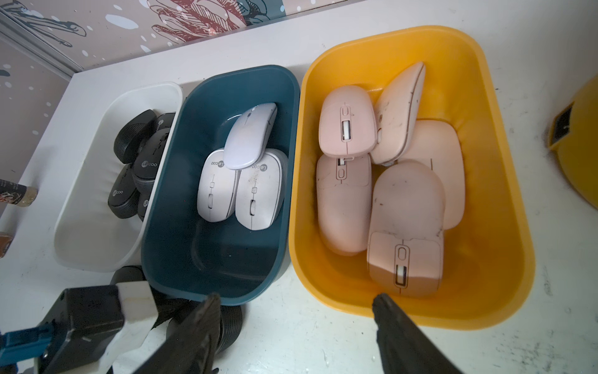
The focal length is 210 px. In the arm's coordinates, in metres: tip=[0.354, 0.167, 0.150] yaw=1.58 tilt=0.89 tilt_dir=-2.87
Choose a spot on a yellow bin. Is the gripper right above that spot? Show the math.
Yellow bin: at (482, 292)
Spot straight below the gripper: (328, 293)
Gap right in the picture ~ 0.108 m
Gap up in the picture ~ 0.002 m
Picture right, in the arm's axes = (cos(yaw), sin(yaw)) = (cos(1.58), sin(1.58)) = (-0.009, 1.000)
Picture up, in the arm's axes = (-sin(yaw), cos(yaw)) = (-1.000, -0.009)
Move = gap right * picture right + gap up * picture up = 0.108 * (-0.009, 1.000) + 0.002 * (-1.000, -0.009) = (-0.003, 0.108) m
New position = tip + move = (0.354, 0.167) + (-0.003, 0.108) = (0.351, 0.275) m
Distance to move = sqrt((-0.003)**2 + 0.108**2) = 0.108 m
Lined up (within 0.02 m)? 0.108 >= 0.02, so no
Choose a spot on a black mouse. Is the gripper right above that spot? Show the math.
Black mouse: at (148, 160)
Spot straight below the gripper: (328, 293)
Gap right in the picture ~ -0.228 m
Gap up in the picture ~ 0.141 m
Picture right, in the arm's axes = (cos(yaw), sin(yaw)) = (cos(1.58), sin(1.58)) = (-0.009, 1.000)
Picture up, in the arm's axes = (-sin(yaw), cos(yaw)) = (-1.000, -0.009)
Move = gap right * picture right + gap up * picture up = -0.228 * (-0.009, 1.000) + 0.141 * (-1.000, -0.009) = (-0.139, -0.229) m
New position = tip + move = (0.354, 0.167) + (-0.139, -0.229) = (0.215, -0.062) m
Distance to move = sqrt((-0.139)**2 + (-0.229)**2) = 0.268 m
Lined up (within 0.02 m)? 0.268 >= 0.02, so no
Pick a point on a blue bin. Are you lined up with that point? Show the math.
Blue bin: at (200, 257)
Spot straight below the gripper: (328, 293)
Gap right in the picture ~ -0.175 m
Gap up in the picture ~ 0.032 m
Picture right, in the arm's axes = (cos(yaw), sin(yaw)) = (cos(1.58), sin(1.58)) = (-0.009, 1.000)
Picture up, in the arm's axes = (-sin(yaw), cos(yaw)) = (-1.000, -0.009)
Move = gap right * picture right + gap up * picture up = -0.175 * (-0.009, 1.000) + 0.032 * (-1.000, -0.009) = (-0.030, -0.175) m
New position = tip + move = (0.354, 0.167) + (-0.030, -0.175) = (0.324, -0.008) m
Distance to move = sqrt((-0.030)**2 + (-0.175)**2) = 0.178 m
Lined up (within 0.02 m)? 0.178 >= 0.02, so no
